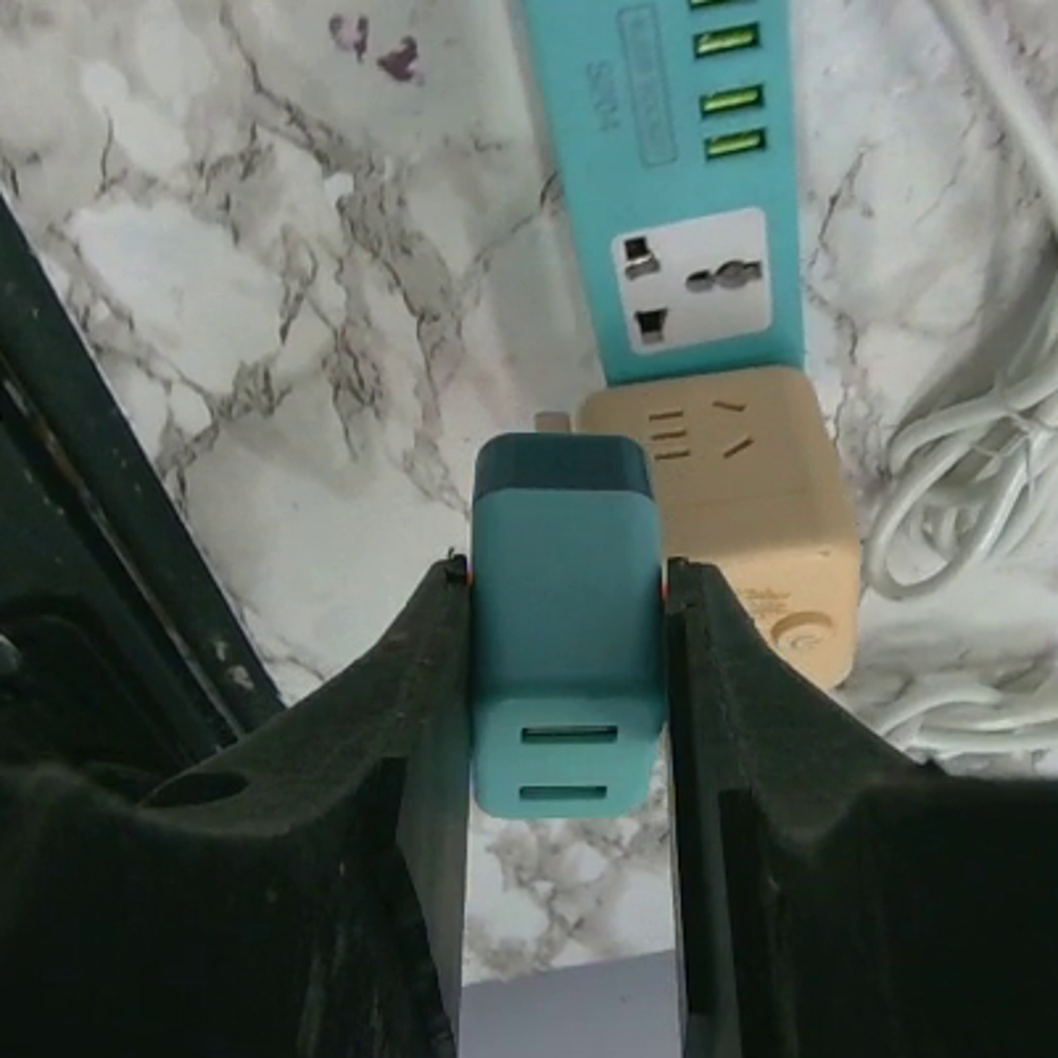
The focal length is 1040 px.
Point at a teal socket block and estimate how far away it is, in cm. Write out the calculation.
Pixel: (565, 536)
Opposite edges: (568, 436), (568, 816)
Span in the image = 816 - 436 = 380 px
Physical span ≈ 5.5 cm
Distance = focal length × physical span / span in the image = 1040 × 5.5 / 380 = 15.1 cm
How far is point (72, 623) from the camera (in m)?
0.325
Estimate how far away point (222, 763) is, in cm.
7.8
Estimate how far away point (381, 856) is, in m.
0.070
